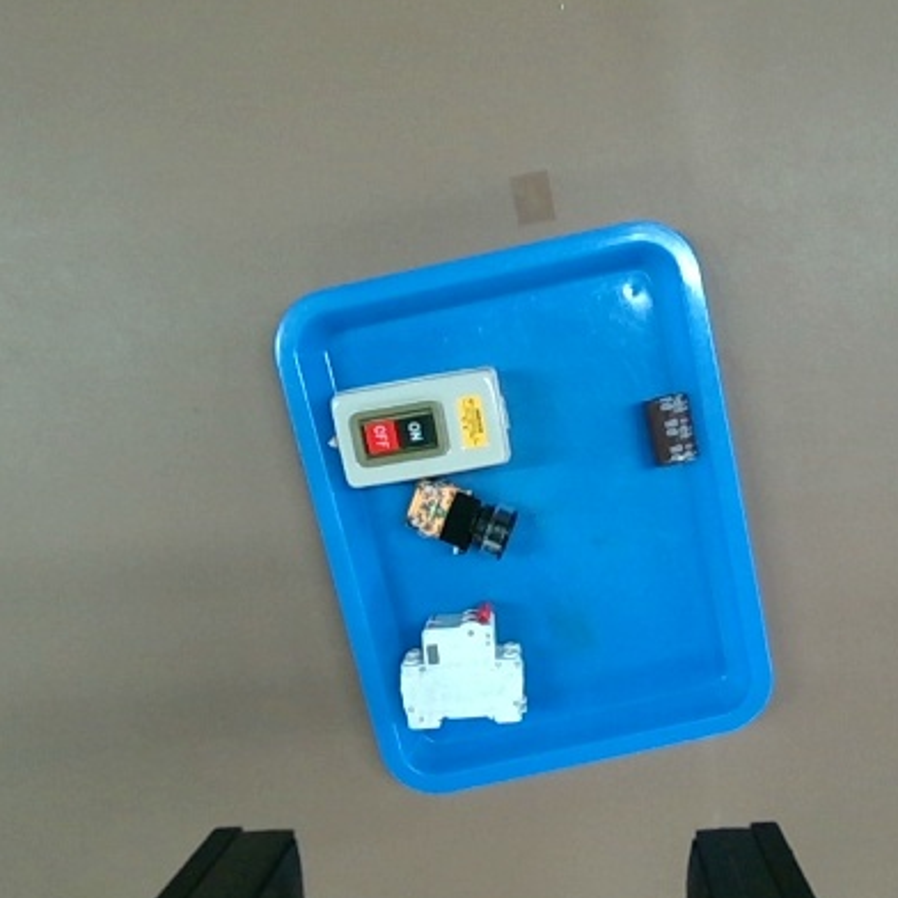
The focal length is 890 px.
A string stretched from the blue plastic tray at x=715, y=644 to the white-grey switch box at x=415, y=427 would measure 9.9 inches.
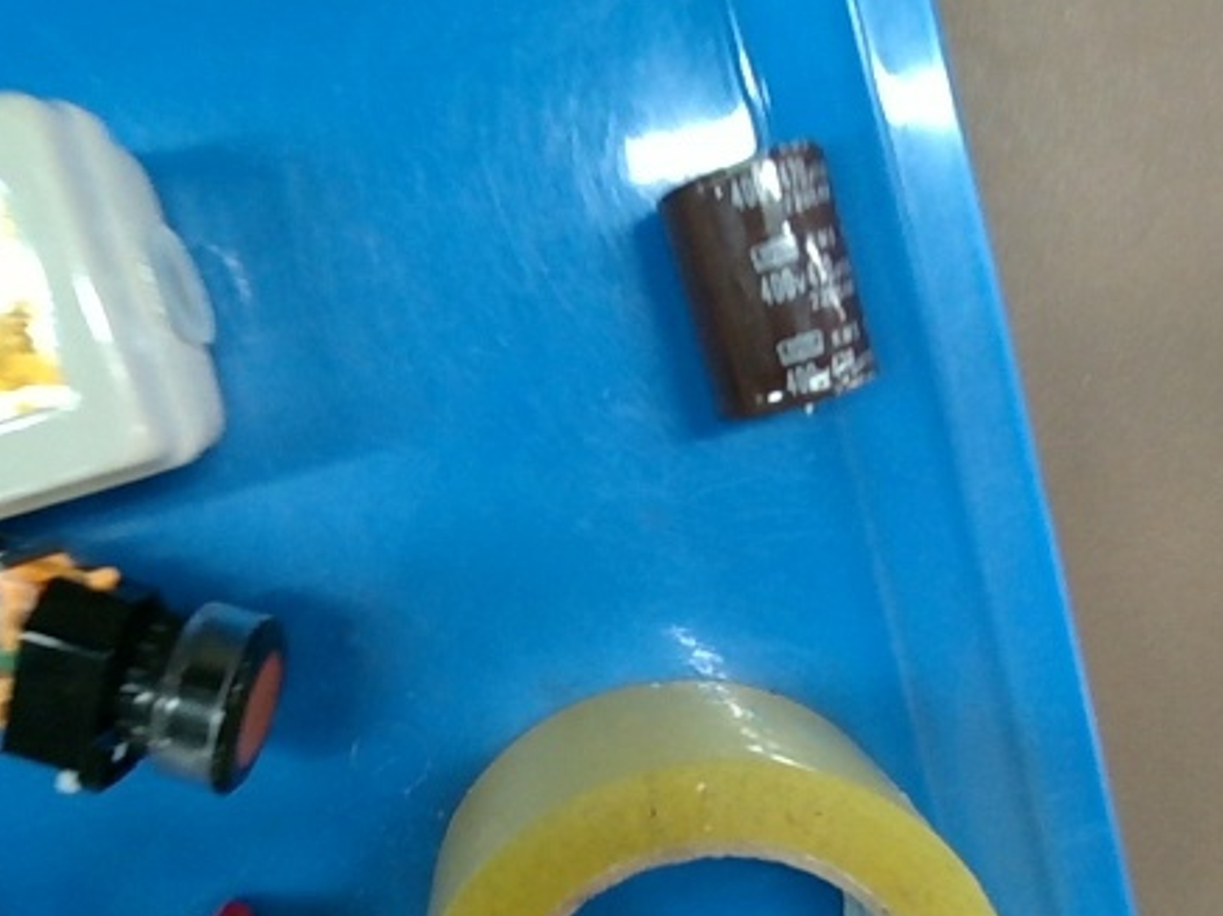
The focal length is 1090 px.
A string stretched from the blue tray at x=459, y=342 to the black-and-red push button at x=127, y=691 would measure 3.5 inches.
